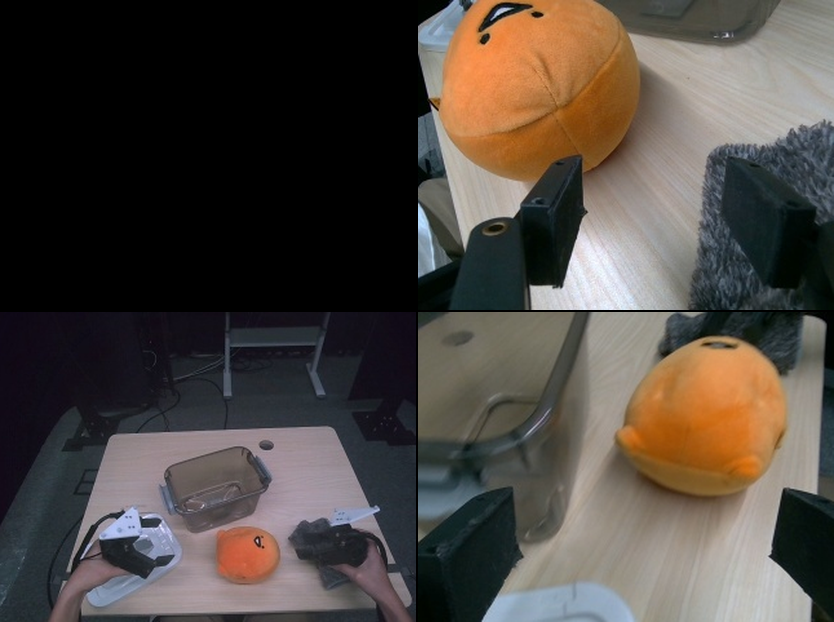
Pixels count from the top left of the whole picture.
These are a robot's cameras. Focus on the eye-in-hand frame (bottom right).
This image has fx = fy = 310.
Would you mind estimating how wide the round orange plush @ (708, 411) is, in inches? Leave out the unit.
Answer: 4.5
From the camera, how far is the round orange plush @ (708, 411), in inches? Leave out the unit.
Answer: 8.2
